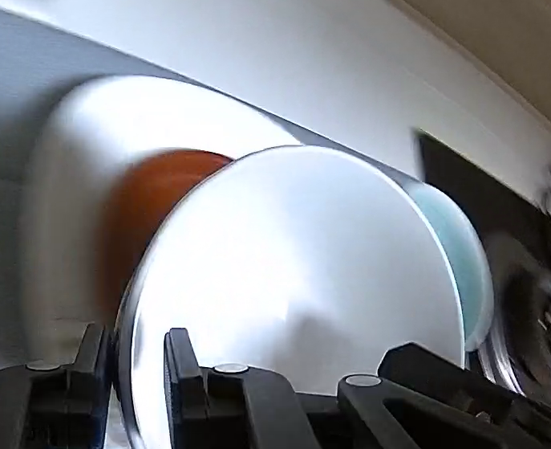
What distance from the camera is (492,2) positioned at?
1.776ft

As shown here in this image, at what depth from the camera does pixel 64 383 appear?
10.3cm

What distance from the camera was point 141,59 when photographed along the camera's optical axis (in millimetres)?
357

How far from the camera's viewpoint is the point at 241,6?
18.07 inches

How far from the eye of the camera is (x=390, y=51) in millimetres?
578

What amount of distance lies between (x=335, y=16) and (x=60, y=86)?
31.0 cm

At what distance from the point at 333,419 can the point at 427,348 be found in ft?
0.311

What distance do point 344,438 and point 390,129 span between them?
0.463 m

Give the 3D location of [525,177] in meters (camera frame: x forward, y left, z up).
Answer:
(0.720, -0.321, 0.056)

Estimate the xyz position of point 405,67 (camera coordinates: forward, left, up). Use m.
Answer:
(0.598, -0.138, 0.157)

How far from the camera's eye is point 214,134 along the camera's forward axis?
34.6 cm

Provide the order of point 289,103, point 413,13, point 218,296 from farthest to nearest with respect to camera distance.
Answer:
point 413,13 > point 289,103 > point 218,296

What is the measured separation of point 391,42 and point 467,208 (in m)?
0.176

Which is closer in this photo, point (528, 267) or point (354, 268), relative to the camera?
point (354, 268)

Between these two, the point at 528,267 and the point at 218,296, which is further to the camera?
the point at 528,267

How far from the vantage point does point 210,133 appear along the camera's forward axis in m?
0.345

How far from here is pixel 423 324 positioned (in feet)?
0.605

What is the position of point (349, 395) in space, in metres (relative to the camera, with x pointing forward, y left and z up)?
(0.097, -0.013, -0.028)

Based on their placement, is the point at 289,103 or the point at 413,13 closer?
the point at 289,103

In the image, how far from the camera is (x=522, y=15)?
555mm

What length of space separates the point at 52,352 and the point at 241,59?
272 millimetres

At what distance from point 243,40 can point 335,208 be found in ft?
0.988

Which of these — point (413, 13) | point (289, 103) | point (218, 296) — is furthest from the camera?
point (413, 13)
